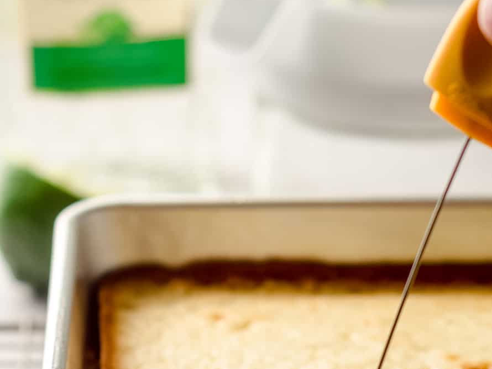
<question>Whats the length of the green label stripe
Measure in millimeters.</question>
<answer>69</answer>
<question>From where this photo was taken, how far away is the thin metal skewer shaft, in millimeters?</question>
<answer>516</answer>
